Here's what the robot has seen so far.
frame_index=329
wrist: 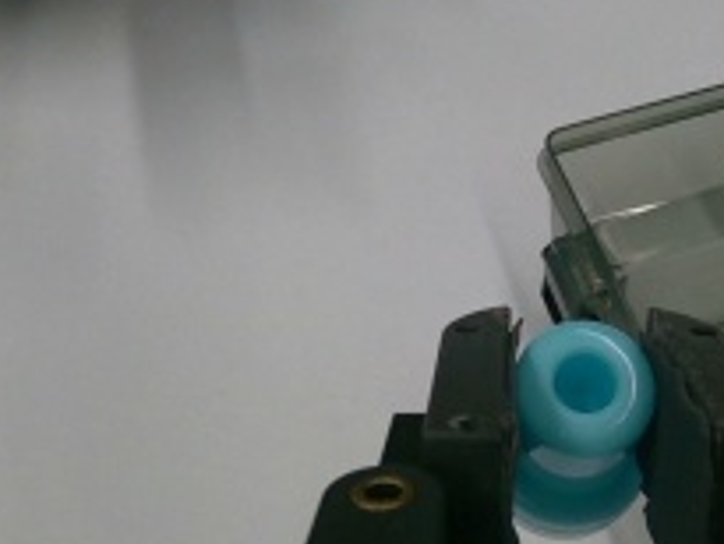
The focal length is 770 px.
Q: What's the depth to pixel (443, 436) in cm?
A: 6.7
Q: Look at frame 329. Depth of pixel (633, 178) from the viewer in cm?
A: 21.8
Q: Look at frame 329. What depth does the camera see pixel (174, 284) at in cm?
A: 25.9
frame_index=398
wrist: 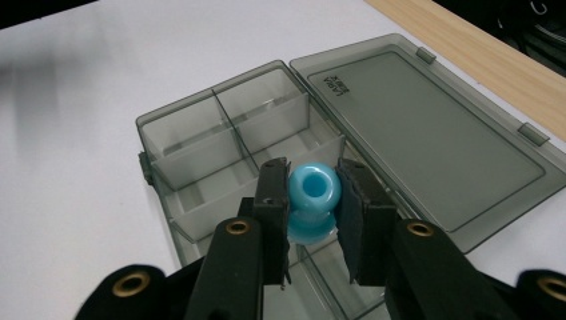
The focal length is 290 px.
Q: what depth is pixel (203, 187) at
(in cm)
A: 23.5
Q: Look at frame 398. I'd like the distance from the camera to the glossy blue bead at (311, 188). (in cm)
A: 8.6
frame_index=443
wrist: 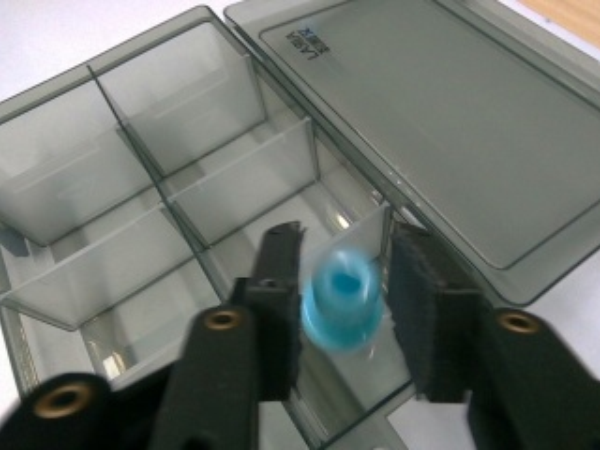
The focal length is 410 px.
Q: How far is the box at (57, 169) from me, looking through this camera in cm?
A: 16.9
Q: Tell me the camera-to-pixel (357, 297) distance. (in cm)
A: 10.9
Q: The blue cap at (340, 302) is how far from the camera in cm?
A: 10.7
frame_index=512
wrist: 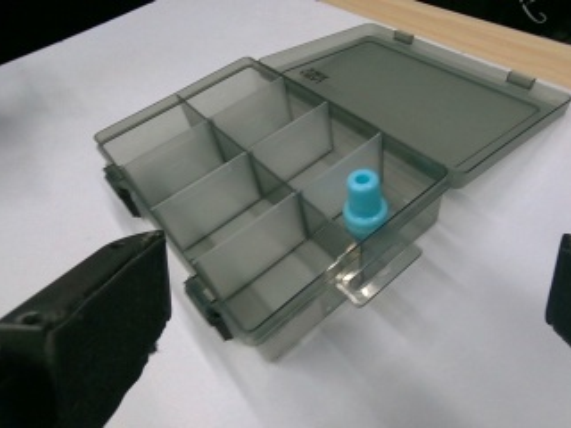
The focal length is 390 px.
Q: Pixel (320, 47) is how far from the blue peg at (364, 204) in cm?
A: 20.3
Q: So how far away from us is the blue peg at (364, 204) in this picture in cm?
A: 20.6
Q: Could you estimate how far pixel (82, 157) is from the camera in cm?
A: 33.9
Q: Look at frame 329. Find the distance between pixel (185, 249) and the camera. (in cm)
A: 26.7
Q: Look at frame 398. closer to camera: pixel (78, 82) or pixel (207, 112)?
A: pixel (207, 112)
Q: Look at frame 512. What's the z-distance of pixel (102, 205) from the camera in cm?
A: 29.4
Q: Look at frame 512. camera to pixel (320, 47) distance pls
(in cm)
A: 34.7
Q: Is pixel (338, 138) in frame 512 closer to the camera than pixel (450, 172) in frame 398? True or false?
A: false
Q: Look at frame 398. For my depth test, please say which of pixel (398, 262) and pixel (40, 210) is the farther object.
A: pixel (40, 210)
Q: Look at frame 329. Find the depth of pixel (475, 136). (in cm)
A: 26.8
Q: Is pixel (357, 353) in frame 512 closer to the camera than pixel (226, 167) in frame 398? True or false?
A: true
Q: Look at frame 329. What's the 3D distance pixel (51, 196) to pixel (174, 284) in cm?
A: 6.8
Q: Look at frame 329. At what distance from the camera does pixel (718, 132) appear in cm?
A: 21.2
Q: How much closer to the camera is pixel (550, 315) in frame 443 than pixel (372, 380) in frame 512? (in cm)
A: 2.4
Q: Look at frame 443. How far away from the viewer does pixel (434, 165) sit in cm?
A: 18.4
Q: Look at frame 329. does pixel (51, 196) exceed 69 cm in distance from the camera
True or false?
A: false
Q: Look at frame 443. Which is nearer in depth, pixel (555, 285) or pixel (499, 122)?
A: pixel (555, 285)
